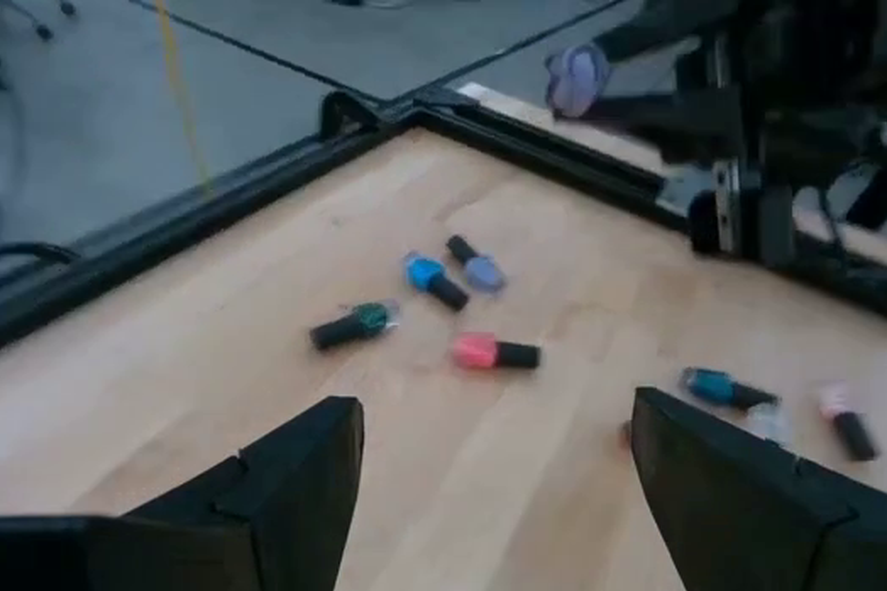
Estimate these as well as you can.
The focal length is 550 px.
measured depth of the lilac bottle near column 576, row 77: 23 centimeters
the wooden table near column 205, row 407 camera range: 31 centimeters
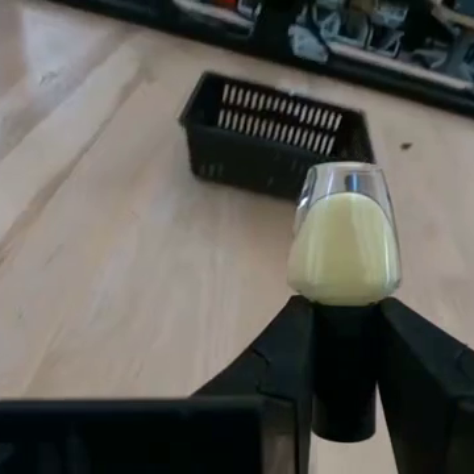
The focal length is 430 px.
measured depth of the pale yellow bottle near column 345, row 237: 9 centimeters
